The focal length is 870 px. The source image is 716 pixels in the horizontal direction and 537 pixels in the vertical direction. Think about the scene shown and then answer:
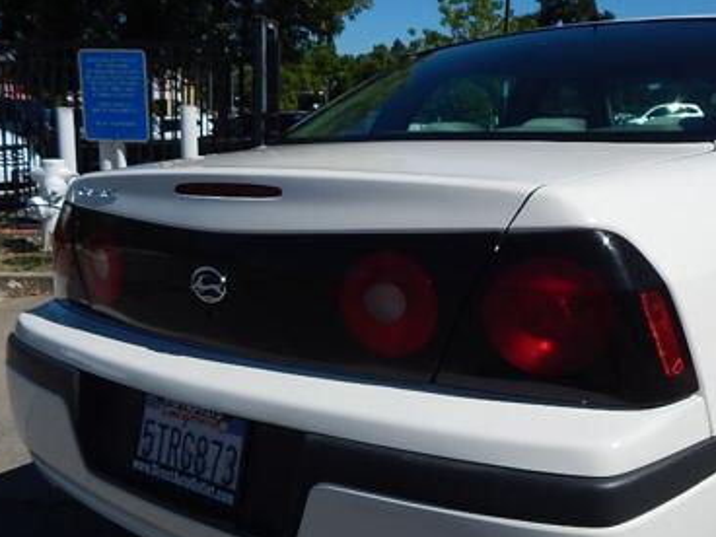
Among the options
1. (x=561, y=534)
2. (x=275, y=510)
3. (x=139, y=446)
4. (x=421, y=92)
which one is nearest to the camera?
(x=561, y=534)

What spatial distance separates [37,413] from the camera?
2.15 m

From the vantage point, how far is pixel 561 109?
2497 mm

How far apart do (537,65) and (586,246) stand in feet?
4.43

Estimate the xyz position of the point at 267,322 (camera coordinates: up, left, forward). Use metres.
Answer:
(-0.10, 0.17, 1.70)

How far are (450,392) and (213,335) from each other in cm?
57

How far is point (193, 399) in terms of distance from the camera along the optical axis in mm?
1708

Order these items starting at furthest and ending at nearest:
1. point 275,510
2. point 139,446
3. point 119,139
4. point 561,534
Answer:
point 119,139 → point 139,446 → point 275,510 → point 561,534

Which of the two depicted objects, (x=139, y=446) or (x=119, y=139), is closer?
(x=139, y=446)

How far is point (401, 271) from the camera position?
154cm

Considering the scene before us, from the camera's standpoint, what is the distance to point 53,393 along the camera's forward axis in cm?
207

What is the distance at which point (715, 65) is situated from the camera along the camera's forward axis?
7.21ft

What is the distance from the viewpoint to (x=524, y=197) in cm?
144

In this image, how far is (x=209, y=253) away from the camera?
182 centimetres

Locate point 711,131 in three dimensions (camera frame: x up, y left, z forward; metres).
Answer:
(0.31, -0.79, 1.88)

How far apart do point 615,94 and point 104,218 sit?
4.54ft

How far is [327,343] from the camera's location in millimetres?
1615

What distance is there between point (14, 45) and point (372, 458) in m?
8.73

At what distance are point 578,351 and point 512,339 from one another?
0.11 meters

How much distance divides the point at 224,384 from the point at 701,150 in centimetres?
107

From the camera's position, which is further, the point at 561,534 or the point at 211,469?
the point at 211,469

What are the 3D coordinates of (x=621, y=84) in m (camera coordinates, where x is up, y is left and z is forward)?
(0.51, -0.73, 2.36)
